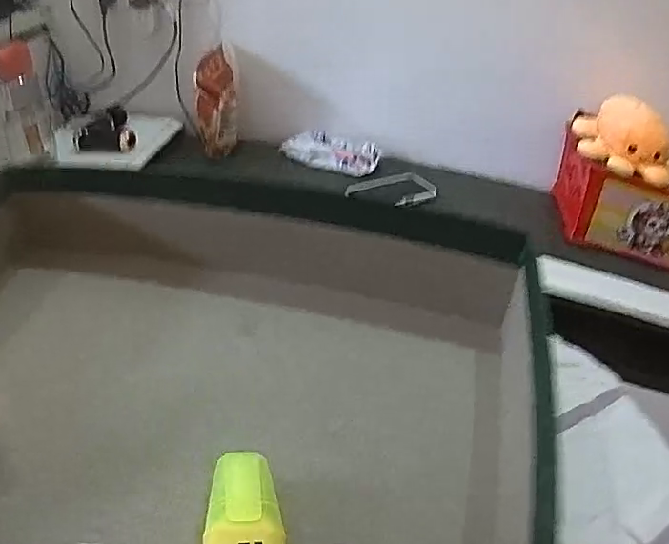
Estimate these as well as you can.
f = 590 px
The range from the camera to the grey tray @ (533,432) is 0.18 metres.
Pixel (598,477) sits 0.22 metres from the camera.
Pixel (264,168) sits 1.12 metres from the camera.
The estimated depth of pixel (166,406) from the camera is 0.23 metres.
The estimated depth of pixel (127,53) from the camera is 1.15 metres.
